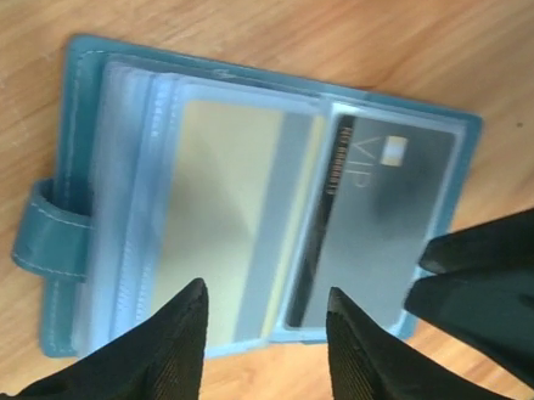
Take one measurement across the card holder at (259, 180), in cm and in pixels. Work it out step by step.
Real size: about 10.0 cm
Edges: (212, 356), (270, 72)
Size in pixels = sqrt((270 - 212)^2 + (356 - 72)^2) = 290 px
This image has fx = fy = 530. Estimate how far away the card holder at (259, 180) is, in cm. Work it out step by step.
Depth = focal length * real size / size in pixels = 530 * 10.0 / 290 = 18.3 cm
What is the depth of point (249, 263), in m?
0.180
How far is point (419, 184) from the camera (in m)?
0.206
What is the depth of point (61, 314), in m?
0.169
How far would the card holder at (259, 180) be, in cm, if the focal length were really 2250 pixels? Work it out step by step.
Depth = focal length * real size / size in pixels = 2250 * 10.0 / 290 = 77.6 cm
